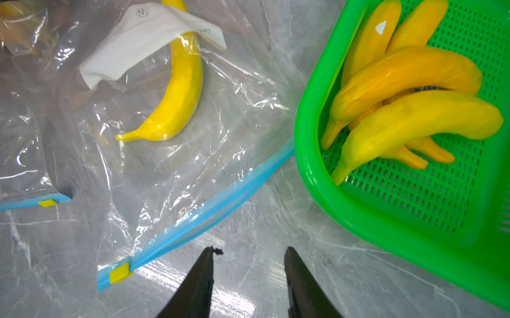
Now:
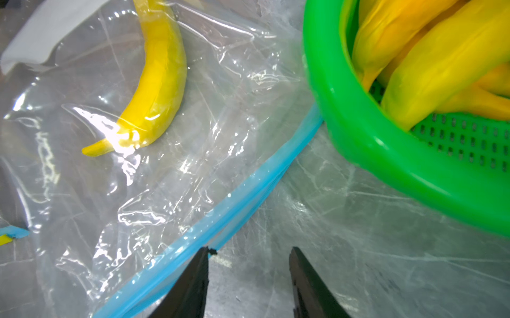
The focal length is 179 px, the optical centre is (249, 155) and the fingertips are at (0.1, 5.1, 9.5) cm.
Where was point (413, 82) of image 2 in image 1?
[359, 144]
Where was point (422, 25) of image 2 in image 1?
[374, 103]
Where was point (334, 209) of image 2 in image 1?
[301, 210]
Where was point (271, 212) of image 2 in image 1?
[259, 207]
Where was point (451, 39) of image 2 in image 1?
[383, 123]
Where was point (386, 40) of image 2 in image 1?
[351, 109]
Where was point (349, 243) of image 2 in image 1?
[307, 234]
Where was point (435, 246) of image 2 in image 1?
[360, 241]
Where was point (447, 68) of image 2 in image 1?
[376, 142]
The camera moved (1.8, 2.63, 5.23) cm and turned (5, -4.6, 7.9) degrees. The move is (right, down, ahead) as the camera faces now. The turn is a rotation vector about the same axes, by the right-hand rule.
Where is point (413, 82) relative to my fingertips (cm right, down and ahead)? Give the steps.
Same point in image 1: (359, 144)
Lens distortion: small
With the camera's turn undone = (359, 144) rotated by (-5, 4.6, -7.9) degrees = (378, 143)
Shift in y = 143 - 82 = 61 px
Pixels from centre = 143 - 155 = -12 px
Depth = (focal length × move down - pixels from centre × move ahead) / shift = (179 × 2.63 - (-12) × 5.23) / 61 = (470.77 - (-62.76)) / 61 = 533.53 / 61 = 8.7 cm
Right of the camera ≈ 8.1 cm
Down from the camera ≈ -3.3 cm
From the fingertips = (right, down, depth) - fingertips = (8.1, -3.3, 8.7) - (0.1, 5.1, 9.5) = (8.0, -8.4, -0.8) cm
Between the fingers? no
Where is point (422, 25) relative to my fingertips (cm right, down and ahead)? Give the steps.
Same point in image 1: (374, 103)
Lens distortion: small
With the camera's turn undone = (374, 103) rotated by (-5, 4.6, -7.9) degrees = (385, 99)
Shift in y = 99 - 25 = 74 px
Pixels from centre = 99 - 155 = -56 px
Depth = (focal length × move down - pixels from centre × move ahead) / shift = (179 × 2.63 - (-56) × 5.23) / 74 = (470.77 - (-292.88)) / 74 = 763.65 / 74 = 10.3 cm
Right of the camera ≈ 10.0 cm
Down from the camera ≈ -7.0 cm
From the fingertips = (right, down, depth) - fingertips = (10.0, -7.0, 10.3) - (0.1, 5.1, 9.5) = (9.9, -12.1, 0.8) cm
Between the fingers? no
